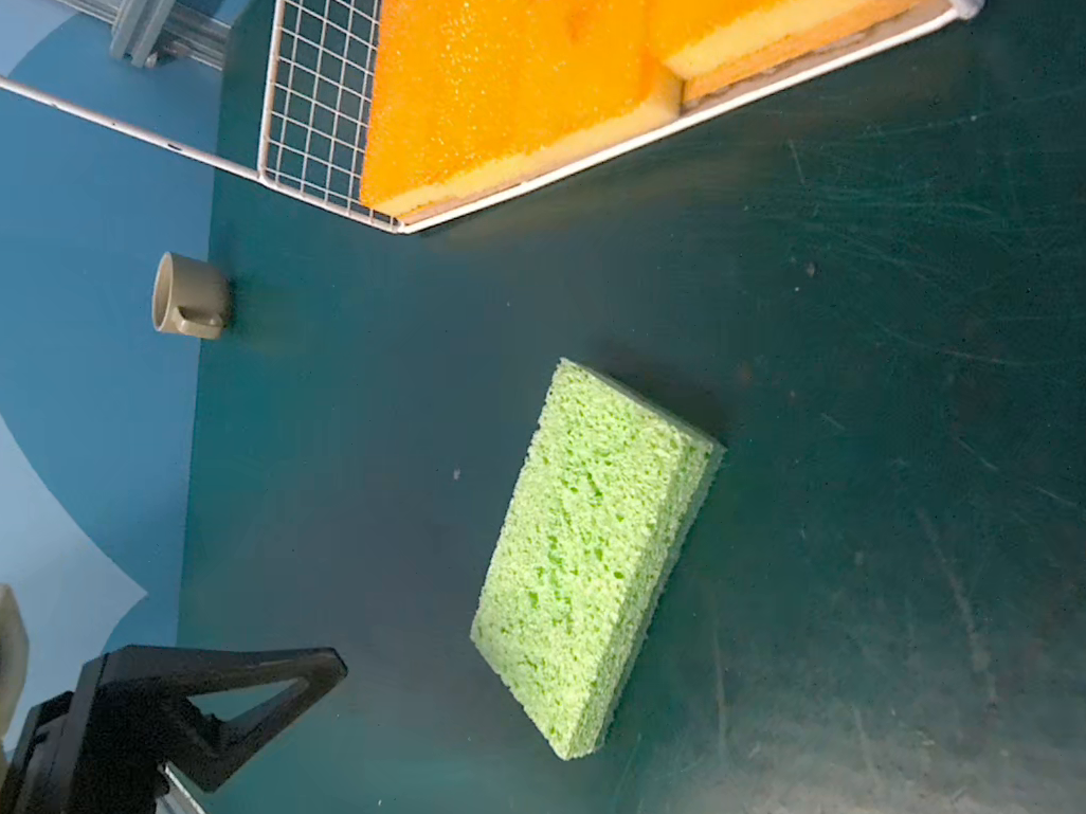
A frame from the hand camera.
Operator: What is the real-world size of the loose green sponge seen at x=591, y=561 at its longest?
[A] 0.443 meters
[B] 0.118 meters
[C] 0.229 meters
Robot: [B] 0.118 meters
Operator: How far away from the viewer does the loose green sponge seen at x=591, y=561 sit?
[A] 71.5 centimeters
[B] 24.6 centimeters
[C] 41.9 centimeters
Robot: [B] 24.6 centimeters
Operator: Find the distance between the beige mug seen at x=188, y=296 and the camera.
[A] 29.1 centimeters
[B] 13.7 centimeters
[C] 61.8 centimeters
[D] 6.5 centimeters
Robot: [C] 61.8 centimeters
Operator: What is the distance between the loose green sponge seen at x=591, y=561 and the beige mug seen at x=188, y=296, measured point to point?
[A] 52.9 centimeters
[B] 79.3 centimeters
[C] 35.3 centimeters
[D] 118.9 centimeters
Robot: [A] 52.9 centimeters
